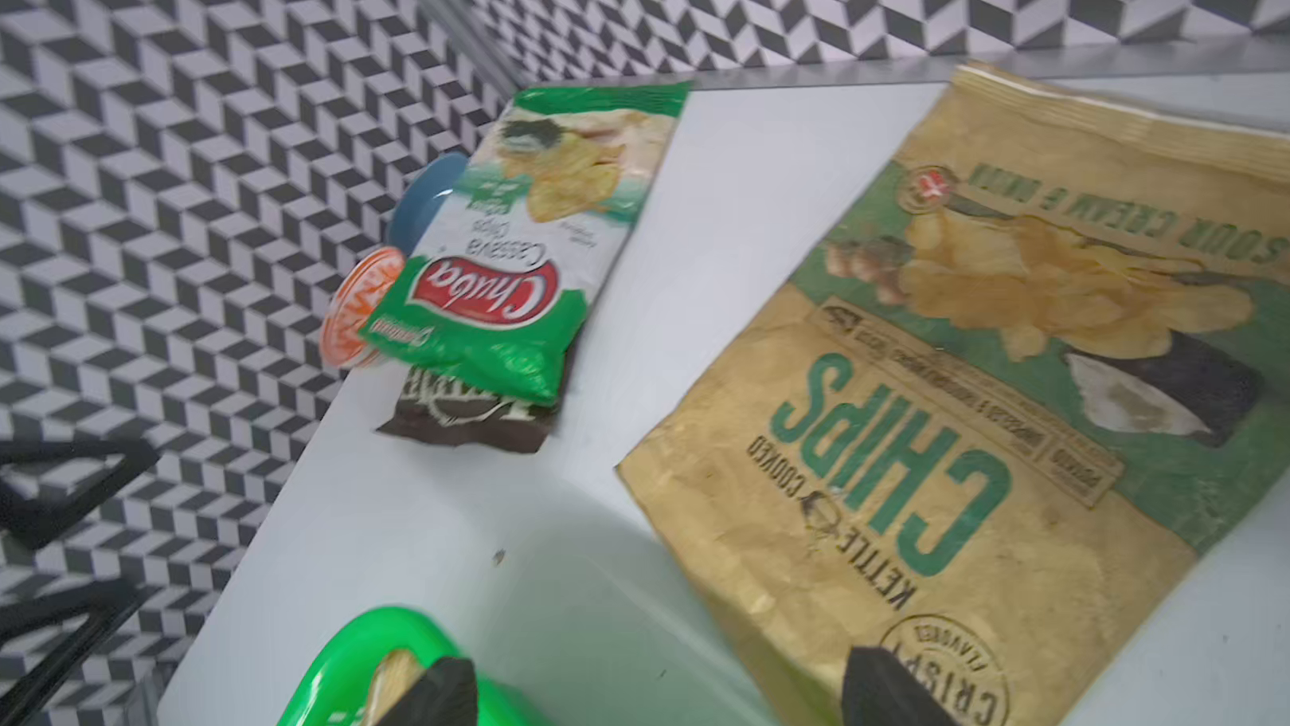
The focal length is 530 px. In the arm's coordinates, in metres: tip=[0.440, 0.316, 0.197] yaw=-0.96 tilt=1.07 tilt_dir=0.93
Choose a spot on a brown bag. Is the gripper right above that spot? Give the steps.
Brown bag: at (1034, 375)
Spot straight below the gripper: (835, 685)
Gap right in the picture ~ 0.104 m
Gap up in the picture ~ 0.107 m
Picture right, in the arm's axes = (cos(yaw), sin(yaw)) = (cos(-0.96), sin(-0.96)) = (0.574, -0.819)
Picture up, in the arm's axes = (-sin(yaw), cos(yaw)) = (0.819, 0.574)
Move = gap right * picture right + gap up * picture up = 0.104 * (0.574, -0.819) + 0.107 * (0.819, 0.574) = (0.147, -0.024) m
Target = tip + move = (0.440, 0.316) + (0.147, -0.024) = (0.587, 0.292) m
Length of the move = sqrt(0.147**2 + (-0.024)**2) = 0.149 m
Lined up (within 0.02 m)? 0.149 >= 0.02, so no
